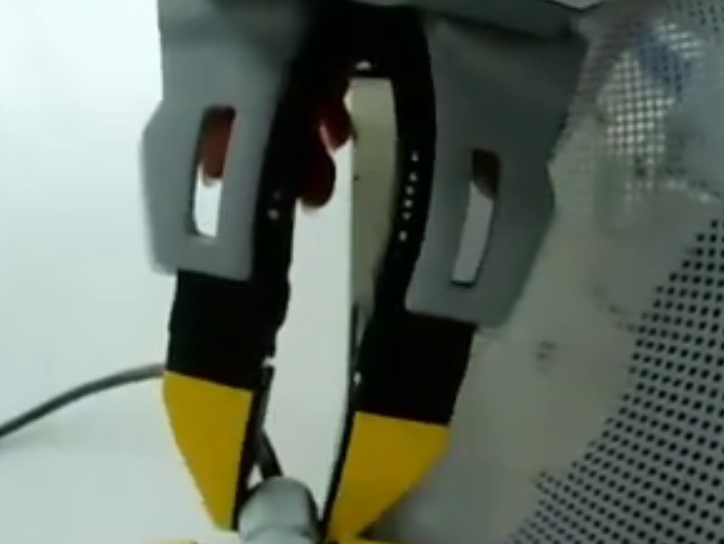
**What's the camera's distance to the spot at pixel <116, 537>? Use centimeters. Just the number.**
18.7

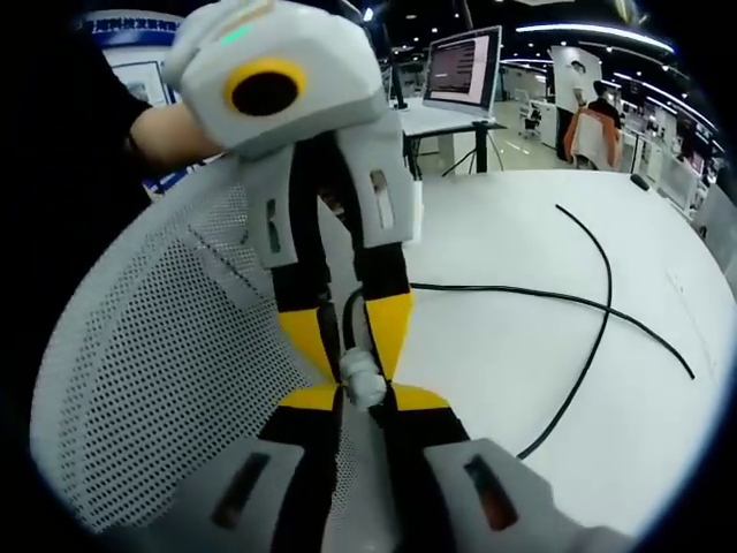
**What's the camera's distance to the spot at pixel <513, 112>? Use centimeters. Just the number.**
383.6

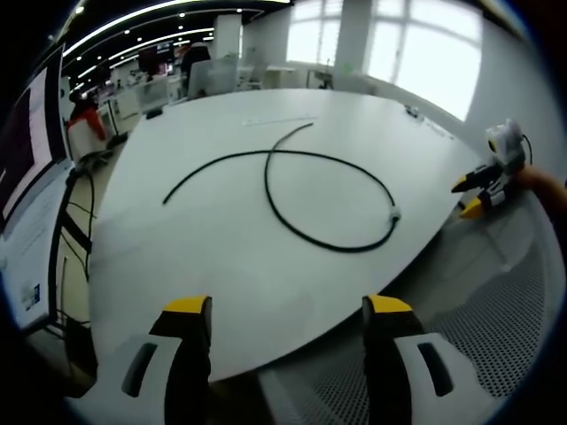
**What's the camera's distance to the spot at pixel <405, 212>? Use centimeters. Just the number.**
33.6

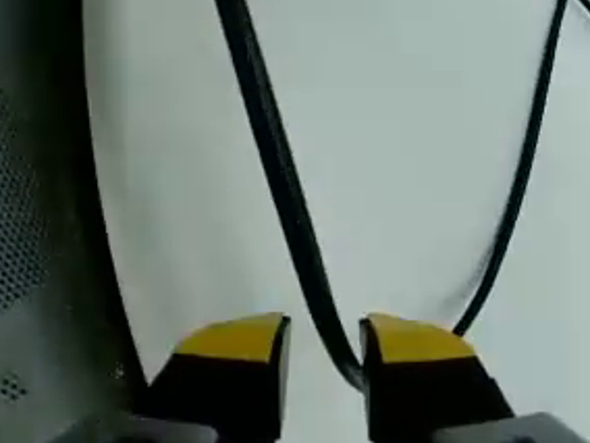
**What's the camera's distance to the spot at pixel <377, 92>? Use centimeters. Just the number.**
19.3

